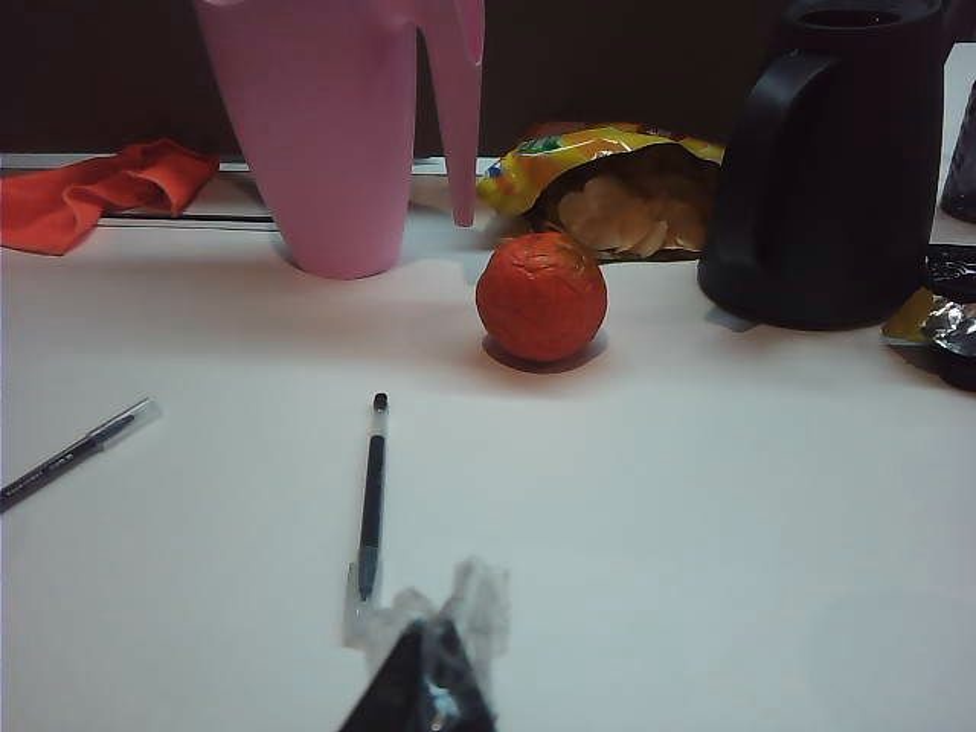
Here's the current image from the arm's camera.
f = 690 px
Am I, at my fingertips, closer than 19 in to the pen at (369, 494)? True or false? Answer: true
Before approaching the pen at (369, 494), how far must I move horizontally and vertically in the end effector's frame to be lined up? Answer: 2.0 in left / 5.1 in down
